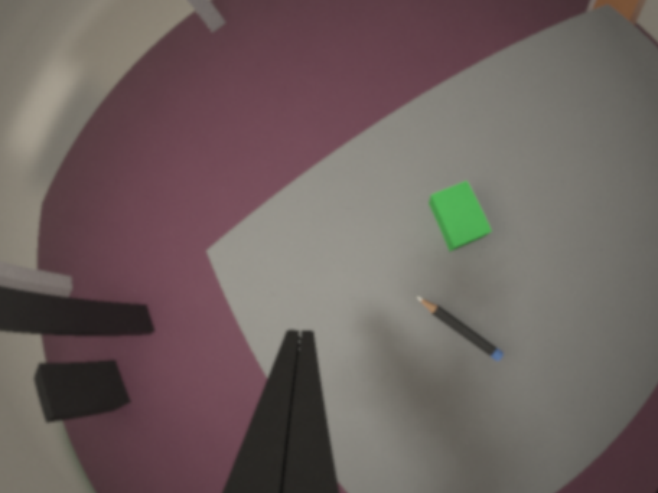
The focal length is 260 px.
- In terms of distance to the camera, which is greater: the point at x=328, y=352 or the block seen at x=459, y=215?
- Looks like the point at x=328, y=352.
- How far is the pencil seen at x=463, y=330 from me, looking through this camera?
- Approximately 199 millimetres.
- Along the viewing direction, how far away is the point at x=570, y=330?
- About 172 millimetres from the camera.
